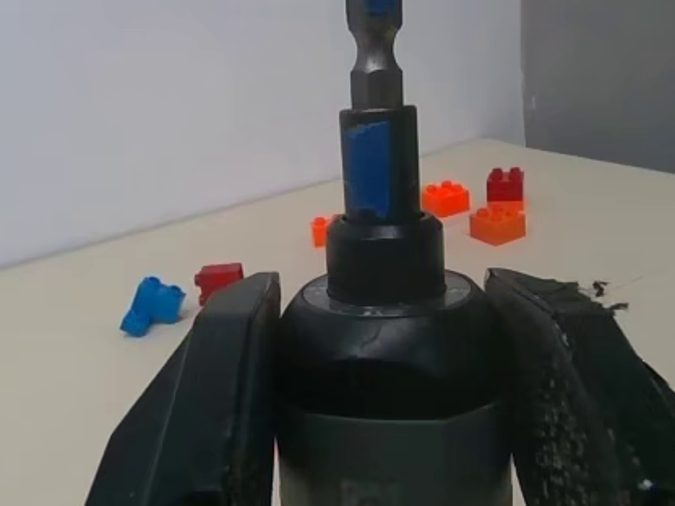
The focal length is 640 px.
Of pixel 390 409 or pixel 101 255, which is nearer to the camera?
pixel 390 409

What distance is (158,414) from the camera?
6.8cm

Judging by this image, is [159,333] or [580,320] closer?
[580,320]

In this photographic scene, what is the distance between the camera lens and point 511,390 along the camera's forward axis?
8.6 centimetres

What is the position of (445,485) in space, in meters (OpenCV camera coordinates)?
(0.014, 0.029, 0.082)

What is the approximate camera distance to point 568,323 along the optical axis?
2.90 inches

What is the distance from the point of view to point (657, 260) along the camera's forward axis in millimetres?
466

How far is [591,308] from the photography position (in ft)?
0.251

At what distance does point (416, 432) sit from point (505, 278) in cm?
2.7

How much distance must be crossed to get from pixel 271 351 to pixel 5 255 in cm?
62.2

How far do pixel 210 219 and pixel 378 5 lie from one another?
62.7 centimetres

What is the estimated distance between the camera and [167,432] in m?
0.065

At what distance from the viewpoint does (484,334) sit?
8.5 centimetres

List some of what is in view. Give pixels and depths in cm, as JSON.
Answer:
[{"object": "electric screwdriver", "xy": [393, 467], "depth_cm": 8.1}]

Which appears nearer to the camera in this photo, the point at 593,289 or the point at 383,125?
the point at 383,125

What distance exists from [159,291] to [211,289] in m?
0.037

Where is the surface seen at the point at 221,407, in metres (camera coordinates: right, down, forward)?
(-0.012, 0.016, 0.066)

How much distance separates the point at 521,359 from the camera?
84 millimetres
